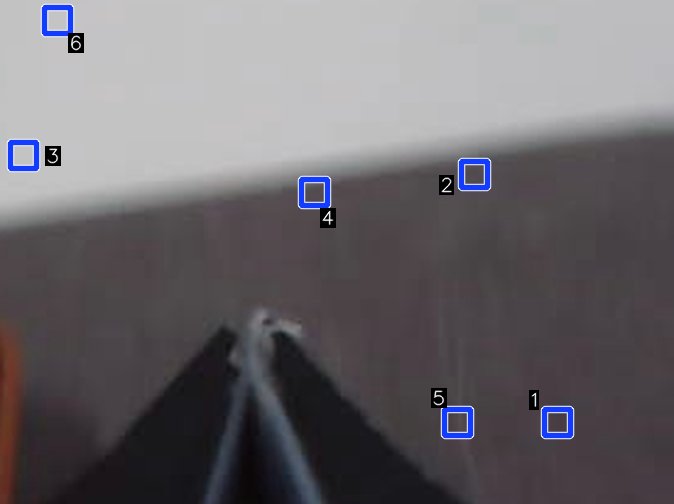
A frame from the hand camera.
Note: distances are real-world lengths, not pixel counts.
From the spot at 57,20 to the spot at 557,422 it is 42.7 centimetres.
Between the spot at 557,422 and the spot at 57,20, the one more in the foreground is the spot at 557,422.
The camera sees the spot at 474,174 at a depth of 75.3 centimetres.
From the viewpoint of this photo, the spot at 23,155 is 73.6 centimetres away.
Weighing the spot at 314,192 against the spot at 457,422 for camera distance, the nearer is the spot at 457,422.
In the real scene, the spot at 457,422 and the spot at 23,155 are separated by 39.8 centimetres, point to point.
